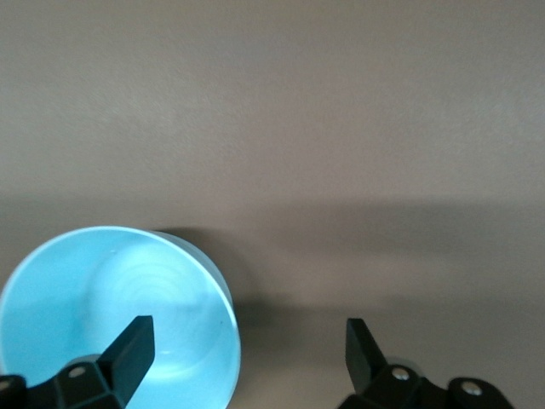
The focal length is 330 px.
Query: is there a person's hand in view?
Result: no, none visible
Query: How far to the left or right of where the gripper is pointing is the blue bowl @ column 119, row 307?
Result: Left: 3.3 inches
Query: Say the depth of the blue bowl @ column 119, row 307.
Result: 7.8 inches
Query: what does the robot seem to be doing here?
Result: it might be about to pick something up or put something down, but a single photo doesn't make the task clear.
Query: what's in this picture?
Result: a light blue, round, open container like a bowl or cup lies on a plain greyish surface, with two black gripper fingers at the bottom of the view.
